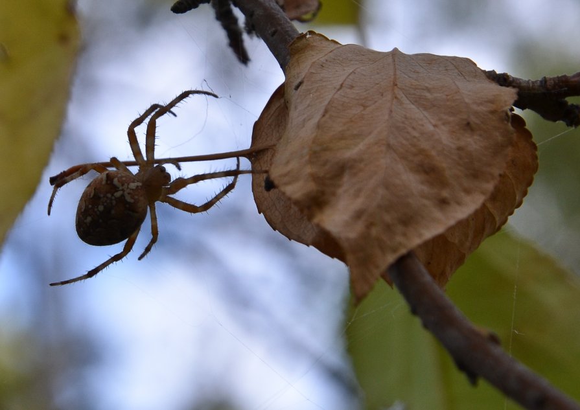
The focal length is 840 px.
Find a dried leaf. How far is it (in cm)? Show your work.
Location: (379, 150)
Opposite edges: (255, 183), (509, 115)
Size in the image = √((509 - 255)² + (183 - 115)²) = 263 px
Actual size ≈ 4.1 cm
Depth = focal length × actual size / size in the image = 840 × 4.1 / 263 = 13.1 cm
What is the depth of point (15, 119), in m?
0.188
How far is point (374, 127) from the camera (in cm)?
13.1
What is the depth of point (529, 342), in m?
0.165
